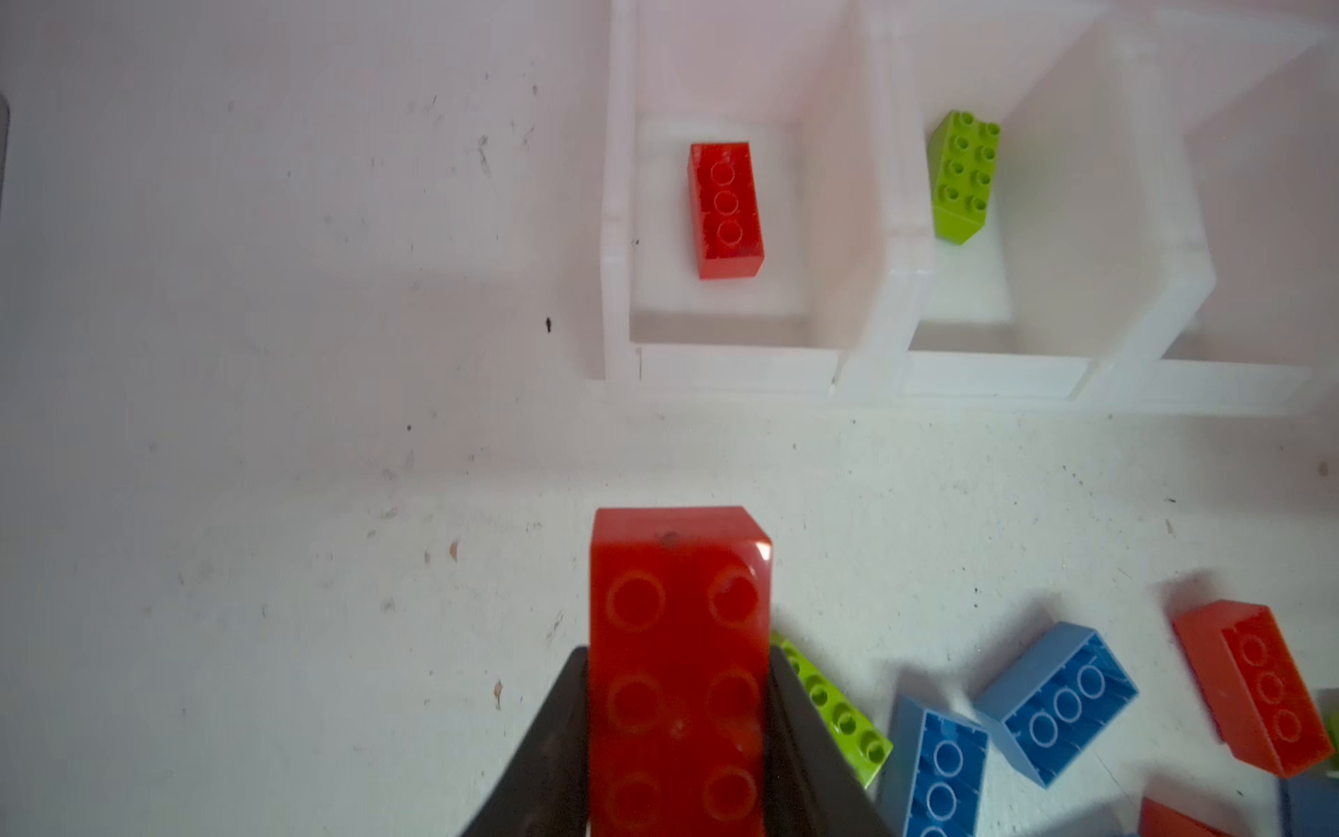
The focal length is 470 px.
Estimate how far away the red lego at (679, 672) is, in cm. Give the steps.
Actual size ≈ 2.9 cm
Opposite edges: (589, 671), (768, 673)
Size in pixels = sqrt((768 - 589)^2 + (673 - 671)^2) = 179 px
Distance from the camera = focal length * actual size / size in pixels = 470 * 2.9 / 179 = 7.6 cm
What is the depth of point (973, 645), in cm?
23.7
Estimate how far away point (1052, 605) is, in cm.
24.4
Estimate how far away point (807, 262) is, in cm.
26.6
